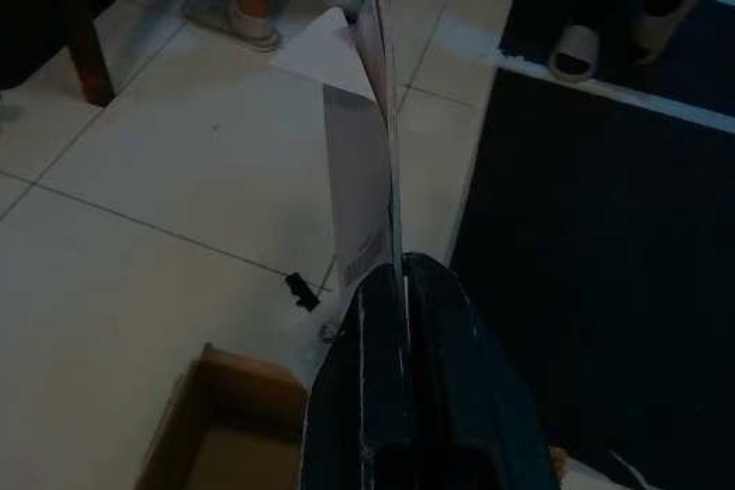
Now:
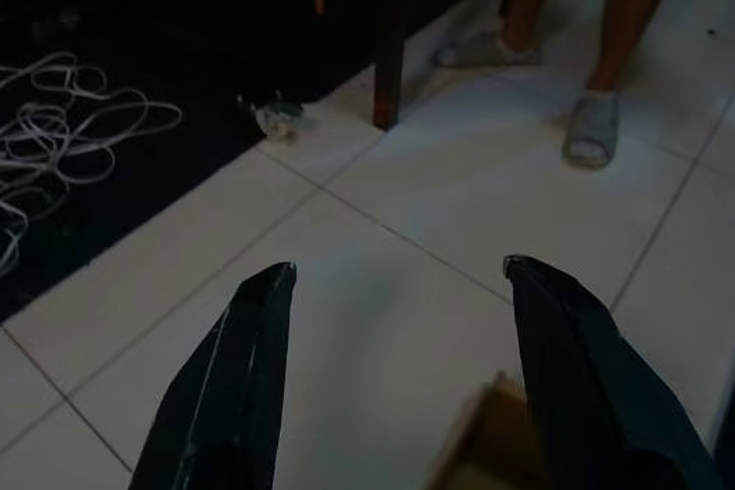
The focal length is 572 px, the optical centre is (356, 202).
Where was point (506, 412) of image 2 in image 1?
[221, 379]
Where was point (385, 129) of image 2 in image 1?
[103, 105]
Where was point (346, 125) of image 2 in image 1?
[57, 107]
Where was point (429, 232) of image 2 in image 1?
[159, 207]
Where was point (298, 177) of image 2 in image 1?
[6, 177]
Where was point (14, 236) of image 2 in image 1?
out of view
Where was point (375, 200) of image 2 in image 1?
[99, 184]
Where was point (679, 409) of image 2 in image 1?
on the gripper
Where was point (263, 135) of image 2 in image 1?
out of view
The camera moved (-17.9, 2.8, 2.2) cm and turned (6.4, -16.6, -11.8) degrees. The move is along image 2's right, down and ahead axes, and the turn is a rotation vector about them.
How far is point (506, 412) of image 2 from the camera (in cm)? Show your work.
Same point in image 1: (221, 379)
Lens distortion: small
Corrected for the turn = (221, 379) rotated by (-6.4, 16.6, 11.8) degrees = (346, 429)
Shift in x = 346 − 506 = -160 px
Pixels from centre = 346 − 356 = -10 px
Depth = (focal length × move right − pixels from centre × move ahead) / shift = (572 × (-17.9) − (-10) × 2.2) / (-160) = (-10238.8 − (-22)) / (-160) = -10216.8 / (-160) = 63.9 cm
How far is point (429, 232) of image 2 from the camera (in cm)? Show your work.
Same point in image 1: (159, 207)
Lens distortion: small
Corrected for the turn = (159, 207) rotated by (-6.4, 16.6, 11.8) degrees = (327, 247)
Shift in x = 327 − 429 = -102 px
Pixels from centre = 327 − 356 = -29 px
Depth = (focal length × move right − pixels from centre × move ahead) / shift = (572 × (-17.9) − (-29) × 2.2) / (-102) = (-10238.8 − (-63.8)) / (-102) = -10175 / (-102) = 99.8 cm
